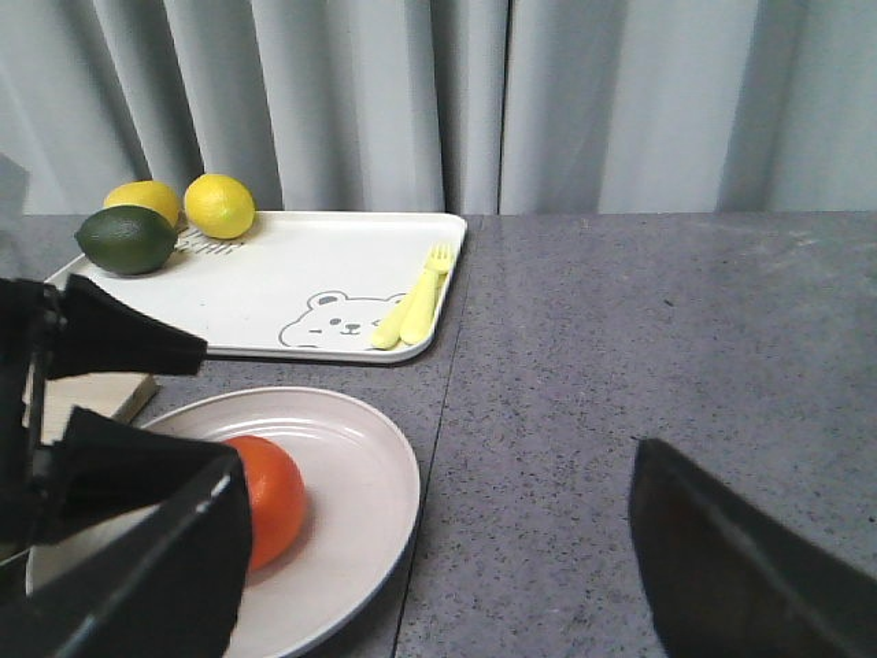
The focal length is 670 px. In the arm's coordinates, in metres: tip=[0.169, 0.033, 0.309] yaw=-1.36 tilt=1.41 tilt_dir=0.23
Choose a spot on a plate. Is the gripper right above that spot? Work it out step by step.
Plate: pixel (354, 458)
Where the gripper would land: below the image
Error right in the image: about -0.075 m
Error up in the image: about 0.226 m
Image right, in the arm's axes = (cos(yaw), sin(yaw)) = (cos(-1.36), sin(-1.36)) = (0.209, -0.978)
Image up, in the arm's axes = (-sin(yaw), cos(yaw)) = (0.978, 0.209)
Move = error right * image right + error up * image up = -0.075 * (0.209, -0.978) + 0.226 * (0.978, 0.209) = (0.205, 0.121) m
Target = tip + move = (0.169, 0.033) + (0.205, 0.121) = (0.374, 0.154) m
Length of the move = sqrt(0.205^2 + 0.121^2) = 0.238 m
Lined up (within 0.02 m)? 0.238 >= 0.02, so no
